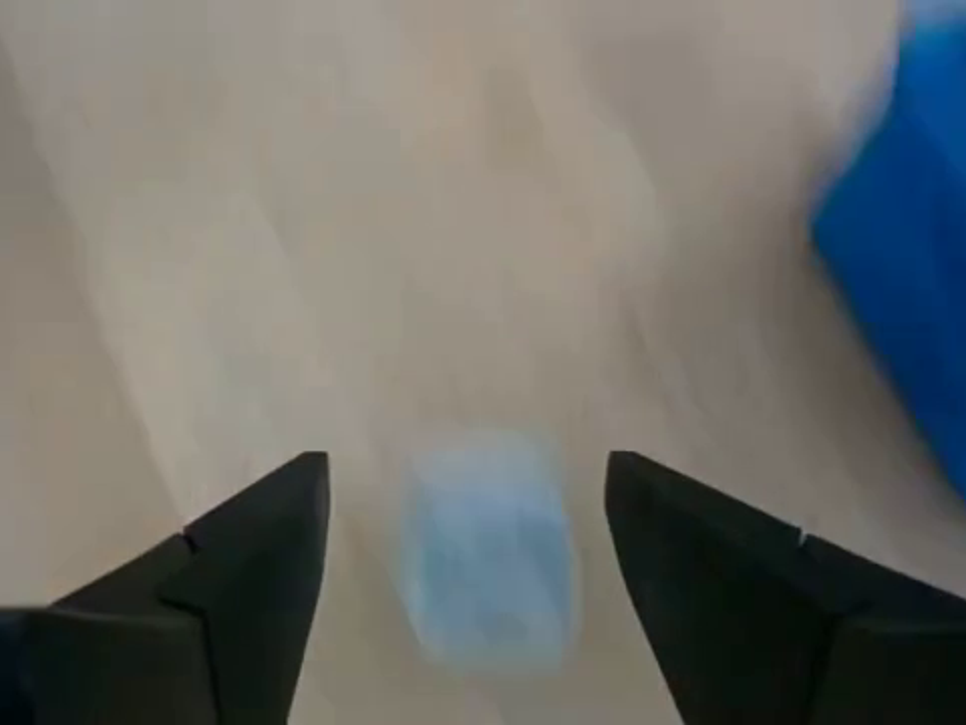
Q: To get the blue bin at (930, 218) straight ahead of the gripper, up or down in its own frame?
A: up
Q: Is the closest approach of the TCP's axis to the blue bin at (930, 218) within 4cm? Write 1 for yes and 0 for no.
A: 0
